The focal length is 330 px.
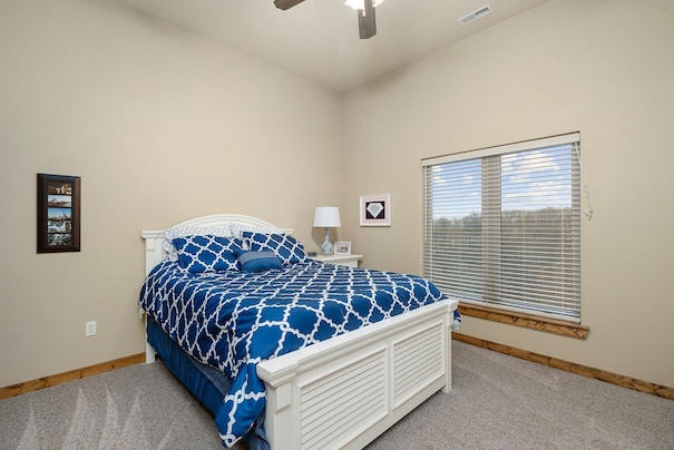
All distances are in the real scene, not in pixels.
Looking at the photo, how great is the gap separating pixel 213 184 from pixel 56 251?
4.60ft

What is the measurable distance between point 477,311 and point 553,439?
4.85 feet

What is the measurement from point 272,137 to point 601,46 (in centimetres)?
314

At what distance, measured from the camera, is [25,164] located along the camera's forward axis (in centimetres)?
232

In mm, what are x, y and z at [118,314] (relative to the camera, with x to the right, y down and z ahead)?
(-1865, 765, 2747)

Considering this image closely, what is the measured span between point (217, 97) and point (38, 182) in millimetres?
1745

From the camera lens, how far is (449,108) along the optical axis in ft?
11.5

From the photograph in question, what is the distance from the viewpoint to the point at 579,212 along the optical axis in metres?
2.70

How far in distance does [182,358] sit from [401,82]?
364 cm

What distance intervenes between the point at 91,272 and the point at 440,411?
9.25 ft

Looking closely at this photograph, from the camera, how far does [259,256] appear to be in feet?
9.44

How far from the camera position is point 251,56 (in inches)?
144

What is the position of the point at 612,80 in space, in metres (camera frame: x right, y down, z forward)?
(2.10, -1.10, 2.53)

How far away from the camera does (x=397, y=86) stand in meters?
3.99

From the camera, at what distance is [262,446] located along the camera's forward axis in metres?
1.35

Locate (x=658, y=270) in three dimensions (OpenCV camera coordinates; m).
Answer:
(2.27, 0.32, 2.36)

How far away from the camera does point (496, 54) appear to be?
124 inches

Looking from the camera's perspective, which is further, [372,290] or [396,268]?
[396,268]

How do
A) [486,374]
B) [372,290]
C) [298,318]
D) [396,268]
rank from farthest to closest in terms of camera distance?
1. [396,268]
2. [486,374]
3. [372,290]
4. [298,318]

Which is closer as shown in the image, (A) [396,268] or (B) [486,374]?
(B) [486,374]

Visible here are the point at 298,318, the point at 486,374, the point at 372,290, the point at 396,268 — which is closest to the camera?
the point at 298,318

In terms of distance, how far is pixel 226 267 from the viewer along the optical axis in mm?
2789

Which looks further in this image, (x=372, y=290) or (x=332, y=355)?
(x=372, y=290)
